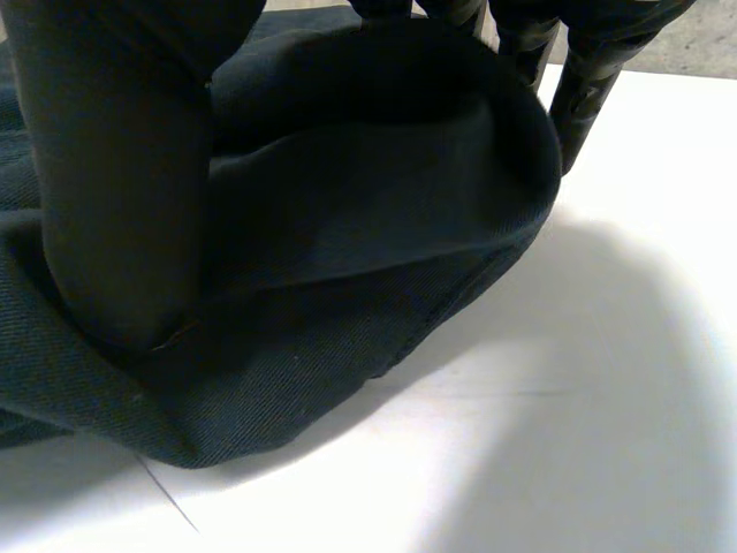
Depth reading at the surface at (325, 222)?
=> 94 mm
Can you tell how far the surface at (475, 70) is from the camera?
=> 95 mm
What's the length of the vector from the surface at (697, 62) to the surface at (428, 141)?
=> 477 mm
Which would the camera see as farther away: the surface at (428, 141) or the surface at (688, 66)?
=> the surface at (688, 66)
